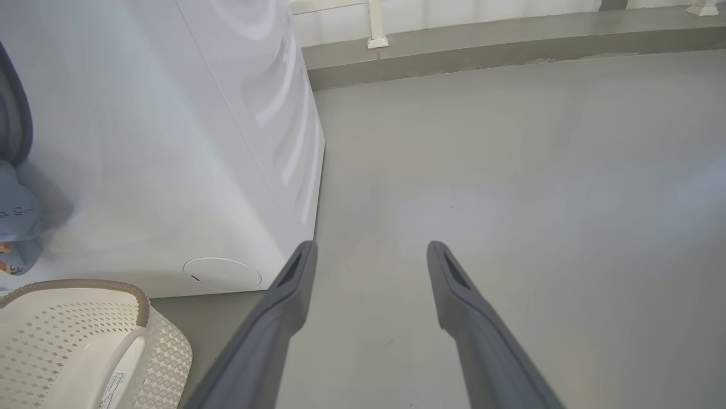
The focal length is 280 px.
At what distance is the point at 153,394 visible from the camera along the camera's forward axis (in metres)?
0.318

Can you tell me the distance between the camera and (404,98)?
0.822m

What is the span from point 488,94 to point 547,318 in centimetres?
61.9

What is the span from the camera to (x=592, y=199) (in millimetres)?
492

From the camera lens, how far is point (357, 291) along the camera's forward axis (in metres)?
0.444

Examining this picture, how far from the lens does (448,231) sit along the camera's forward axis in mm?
493

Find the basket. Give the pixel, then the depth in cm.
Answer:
(85,283), 36.6 cm

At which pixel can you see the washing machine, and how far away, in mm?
(171,141), 235 mm

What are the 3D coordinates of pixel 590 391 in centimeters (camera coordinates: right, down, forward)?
(26.9, 21.9, 31.0)

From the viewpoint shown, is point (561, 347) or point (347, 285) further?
point (347, 285)

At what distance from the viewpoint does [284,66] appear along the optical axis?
0.439 m

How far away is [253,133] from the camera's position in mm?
310

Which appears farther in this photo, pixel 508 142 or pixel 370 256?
pixel 508 142

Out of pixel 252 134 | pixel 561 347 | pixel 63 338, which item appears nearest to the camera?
pixel 252 134

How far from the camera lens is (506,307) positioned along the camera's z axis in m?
0.391

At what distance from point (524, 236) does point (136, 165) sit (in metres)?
0.536

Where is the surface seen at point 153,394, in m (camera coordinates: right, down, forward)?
(-0.246, 0.225, 0.316)

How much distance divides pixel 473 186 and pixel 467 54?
1.758 ft

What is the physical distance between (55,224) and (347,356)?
1.316 ft
